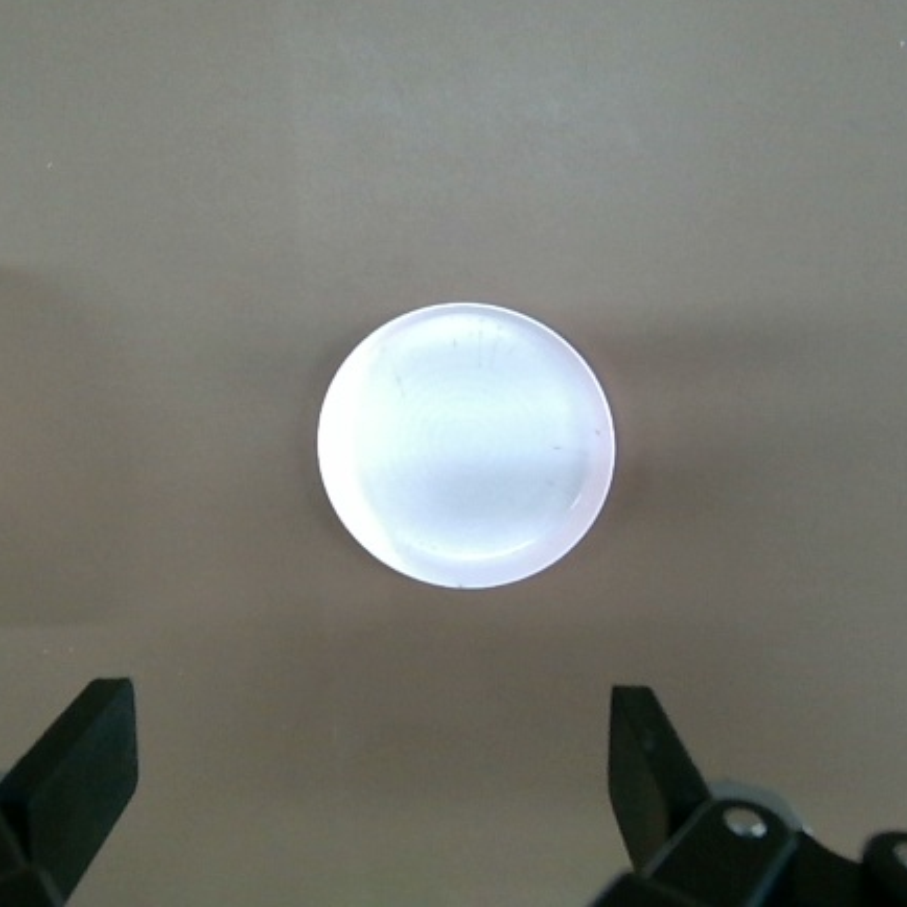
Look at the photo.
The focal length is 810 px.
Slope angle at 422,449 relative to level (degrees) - 1 degree
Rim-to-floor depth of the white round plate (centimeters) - 1.1 cm
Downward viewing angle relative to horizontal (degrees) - 73 degrees
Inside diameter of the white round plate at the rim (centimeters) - 17.1 cm
